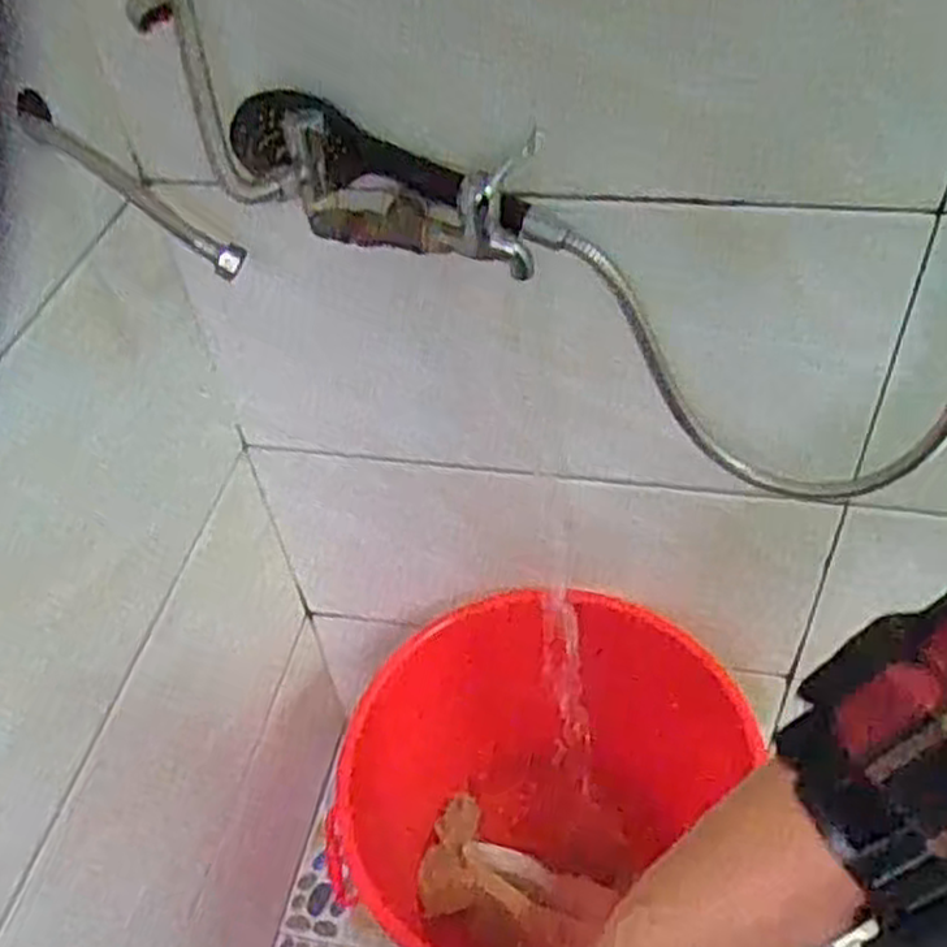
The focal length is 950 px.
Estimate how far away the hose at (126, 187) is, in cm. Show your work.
Edges: (15, 100), (239, 270)
Physical size ~ 18.4 cm
Size in the image = sqrt((239 - 15)**2 + (270 - 100)**2) = 281 px
Distance from the camera = focal length * physical size / size in the image = 950 * 18.4 / 281 = 62.2 cm
